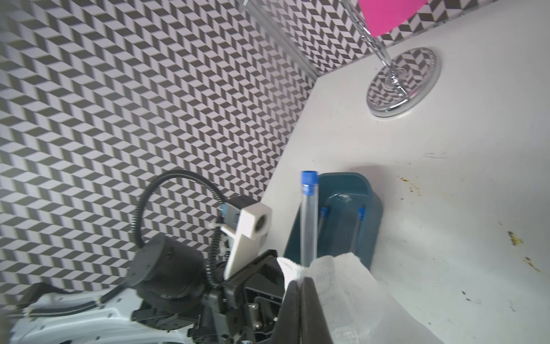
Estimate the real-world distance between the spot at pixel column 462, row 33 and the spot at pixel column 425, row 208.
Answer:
0.332 metres.
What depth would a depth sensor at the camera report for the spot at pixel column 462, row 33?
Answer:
0.362 metres.
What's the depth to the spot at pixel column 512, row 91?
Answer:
0.264 metres.
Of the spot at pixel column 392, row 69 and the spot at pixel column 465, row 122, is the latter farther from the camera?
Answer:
Nope.
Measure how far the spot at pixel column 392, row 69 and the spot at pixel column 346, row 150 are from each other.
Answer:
0.174 metres.
